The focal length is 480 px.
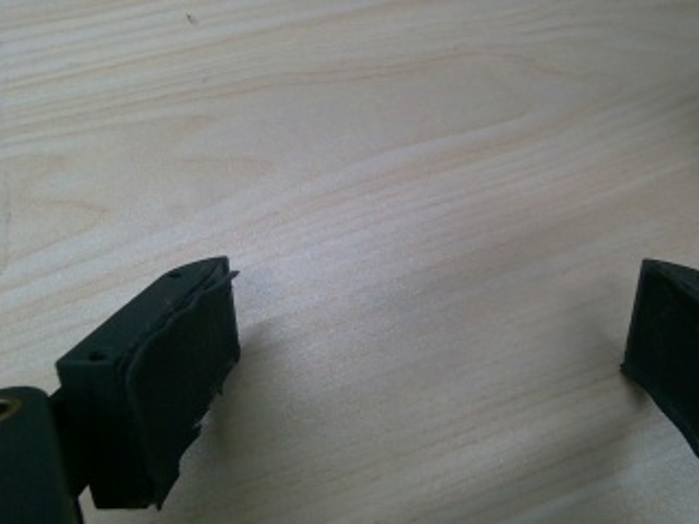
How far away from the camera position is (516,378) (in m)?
0.100

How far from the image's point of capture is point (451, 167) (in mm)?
128

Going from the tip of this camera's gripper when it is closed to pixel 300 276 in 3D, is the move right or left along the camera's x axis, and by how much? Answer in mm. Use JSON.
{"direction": "left", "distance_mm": 32}

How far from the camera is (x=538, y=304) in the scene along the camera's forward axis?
0.353ft

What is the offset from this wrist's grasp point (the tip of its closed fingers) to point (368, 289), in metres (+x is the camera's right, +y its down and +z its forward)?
(-0.016, -0.001, 0.000)

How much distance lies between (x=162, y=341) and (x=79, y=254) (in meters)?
0.069

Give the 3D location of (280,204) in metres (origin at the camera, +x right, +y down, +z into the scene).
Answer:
(-0.018, -0.015, 0.126)

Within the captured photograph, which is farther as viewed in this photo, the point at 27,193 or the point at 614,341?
the point at 27,193

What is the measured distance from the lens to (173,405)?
7.1cm

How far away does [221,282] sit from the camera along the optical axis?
8.6cm

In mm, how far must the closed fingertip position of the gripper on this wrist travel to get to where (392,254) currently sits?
14

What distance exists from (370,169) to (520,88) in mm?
54

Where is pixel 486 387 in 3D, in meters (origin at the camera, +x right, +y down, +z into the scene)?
(0.030, 0.027, 0.100)

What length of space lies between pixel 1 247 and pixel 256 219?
0.063 meters

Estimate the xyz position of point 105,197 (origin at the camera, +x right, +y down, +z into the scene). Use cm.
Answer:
(-6.4, -1.7, 13.1)

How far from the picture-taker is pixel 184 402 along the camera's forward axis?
0.242 ft

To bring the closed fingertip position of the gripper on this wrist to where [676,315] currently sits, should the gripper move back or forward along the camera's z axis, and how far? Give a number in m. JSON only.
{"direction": "back", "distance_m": 0.039}

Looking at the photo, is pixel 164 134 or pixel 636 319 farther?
pixel 164 134

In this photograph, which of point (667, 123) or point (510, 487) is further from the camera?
point (667, 123)

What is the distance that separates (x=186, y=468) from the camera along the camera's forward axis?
3.87 inches

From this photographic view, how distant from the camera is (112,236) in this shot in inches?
4.93

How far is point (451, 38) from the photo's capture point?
0.151 meters

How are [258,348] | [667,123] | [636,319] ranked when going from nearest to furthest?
[636,319] < [258,348] < [667,123]

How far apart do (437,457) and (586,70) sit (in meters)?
0.122

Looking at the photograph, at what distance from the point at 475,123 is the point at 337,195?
46 millimetres

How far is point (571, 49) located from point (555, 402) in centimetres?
11.3

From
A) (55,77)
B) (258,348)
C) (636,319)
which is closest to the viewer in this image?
(636,319)
